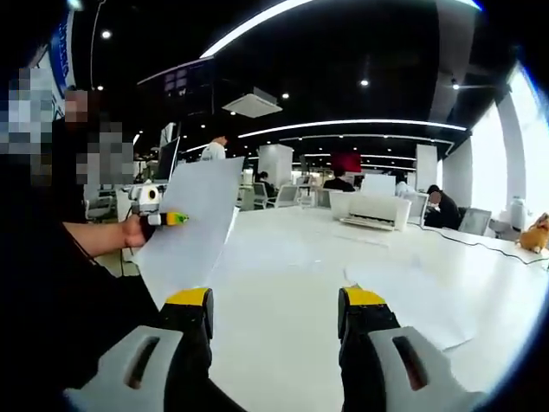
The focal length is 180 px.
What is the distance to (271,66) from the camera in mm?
2340

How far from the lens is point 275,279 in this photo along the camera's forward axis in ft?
1.001

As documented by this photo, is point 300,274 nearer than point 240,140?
Yes

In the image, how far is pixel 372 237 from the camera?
58.8cm

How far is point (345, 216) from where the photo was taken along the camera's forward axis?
0.883m

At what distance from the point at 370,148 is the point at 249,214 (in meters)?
5.666

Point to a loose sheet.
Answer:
(423, 301)

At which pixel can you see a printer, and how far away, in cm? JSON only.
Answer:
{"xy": [371, 211], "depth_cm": 79.8}

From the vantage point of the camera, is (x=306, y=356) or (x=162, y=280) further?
(x=162, y=280)

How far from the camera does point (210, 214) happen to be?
1.159 feet

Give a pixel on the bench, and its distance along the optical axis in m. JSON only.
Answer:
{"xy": [292, 274], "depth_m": 0.323}

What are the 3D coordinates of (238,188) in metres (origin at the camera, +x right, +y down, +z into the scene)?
(-0.073, -0.036, 0.364)

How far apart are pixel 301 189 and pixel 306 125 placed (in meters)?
1.895

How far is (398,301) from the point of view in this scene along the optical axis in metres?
0.209

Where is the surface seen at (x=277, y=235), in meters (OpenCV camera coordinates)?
(0.010, 0.095, 0.576)

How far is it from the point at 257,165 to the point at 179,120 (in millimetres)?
5139

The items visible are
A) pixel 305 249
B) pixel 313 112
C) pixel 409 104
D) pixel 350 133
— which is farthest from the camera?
pixel 350 133

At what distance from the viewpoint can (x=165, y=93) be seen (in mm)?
747

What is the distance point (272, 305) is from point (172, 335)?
19.8 centimetres

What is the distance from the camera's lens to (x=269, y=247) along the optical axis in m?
0.469
